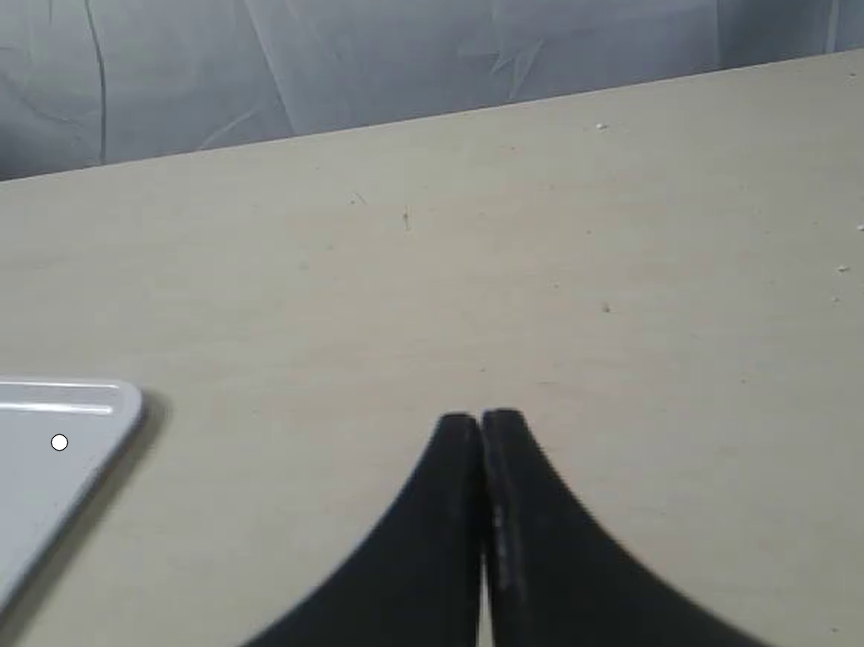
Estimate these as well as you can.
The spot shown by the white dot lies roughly 14.1 inches from the fingertips.
